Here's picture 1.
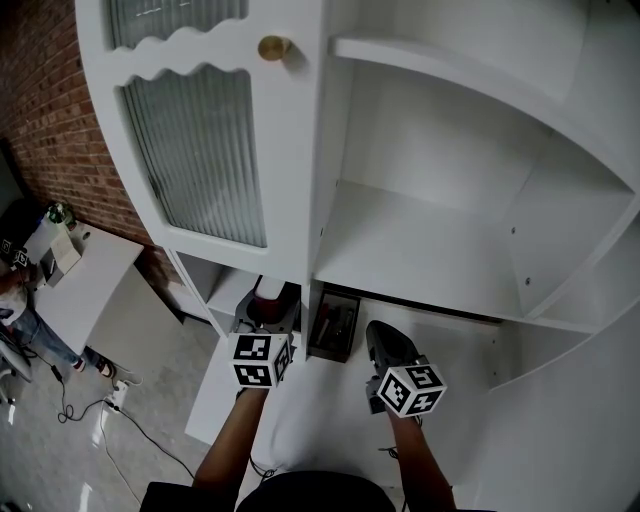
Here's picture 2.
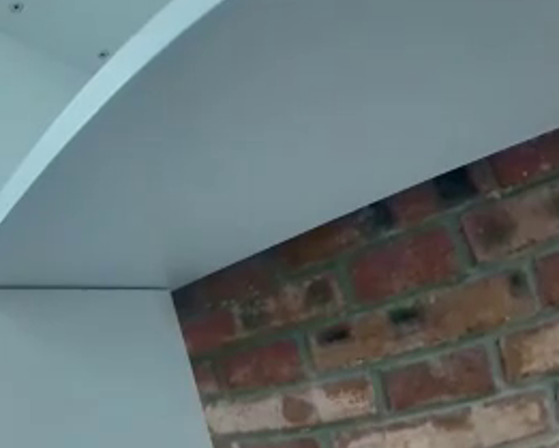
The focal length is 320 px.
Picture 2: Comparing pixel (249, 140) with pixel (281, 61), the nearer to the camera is pixel (281, 61).
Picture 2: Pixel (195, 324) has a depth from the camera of 40 cm.
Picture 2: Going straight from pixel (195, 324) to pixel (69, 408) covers 24 cm.
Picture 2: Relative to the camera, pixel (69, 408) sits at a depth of 16 cm.
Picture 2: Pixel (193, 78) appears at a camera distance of 10 cm.
